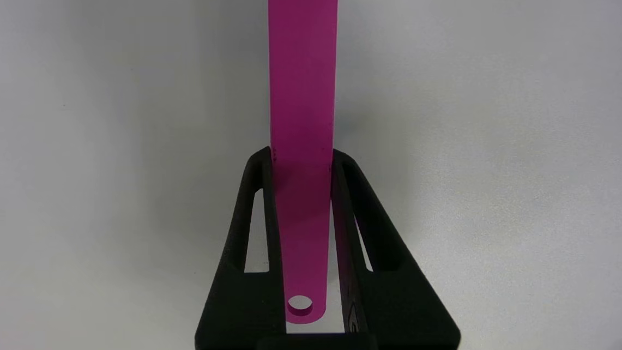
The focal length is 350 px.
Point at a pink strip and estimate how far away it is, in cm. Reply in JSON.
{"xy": [303, 90], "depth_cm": 10.7}
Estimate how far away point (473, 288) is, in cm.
14.4
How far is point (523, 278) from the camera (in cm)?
14.2
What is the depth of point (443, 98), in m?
0.128
